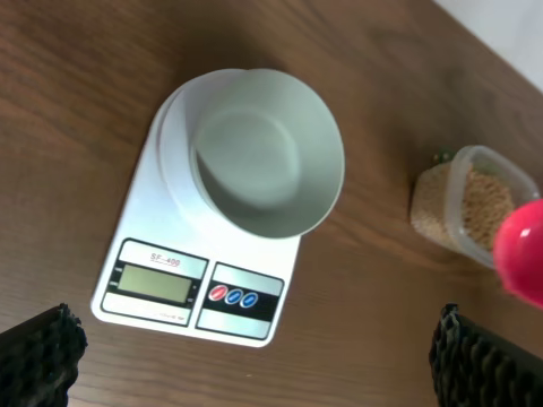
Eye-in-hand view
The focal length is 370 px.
Query: What's the left-right separation from the fingertips to the scale at (196, 276)? Reply in plain English.
Result: 50 millimeters left, more or less.
Query: How far forward of the tool tip is the scale at (196, 276), along the tool axis? Reply in plain English.
Result: About 163 millimeters.
